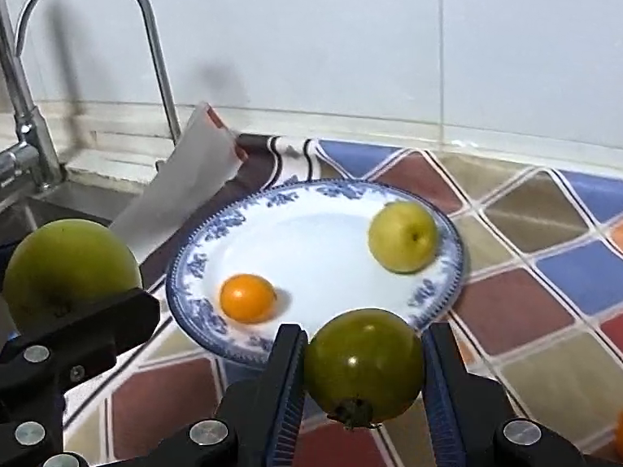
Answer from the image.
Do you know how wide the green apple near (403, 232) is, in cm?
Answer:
4.9 cm
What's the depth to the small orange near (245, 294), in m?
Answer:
0.315 m
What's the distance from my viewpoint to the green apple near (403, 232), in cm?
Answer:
34.0 cm
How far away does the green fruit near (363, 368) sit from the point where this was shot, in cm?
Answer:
10.4 cm
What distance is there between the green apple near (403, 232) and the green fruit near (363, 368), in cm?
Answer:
23.8 cm
